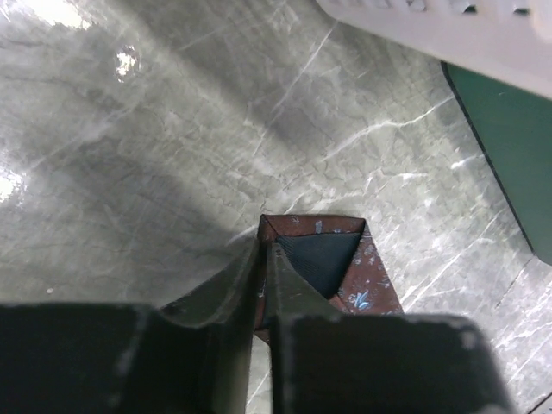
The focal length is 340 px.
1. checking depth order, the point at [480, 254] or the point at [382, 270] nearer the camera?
point at [382, 270]
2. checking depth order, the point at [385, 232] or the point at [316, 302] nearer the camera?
point at [316, 302]
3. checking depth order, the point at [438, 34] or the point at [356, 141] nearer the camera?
point at [438, 34]
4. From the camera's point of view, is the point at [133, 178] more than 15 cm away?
No.
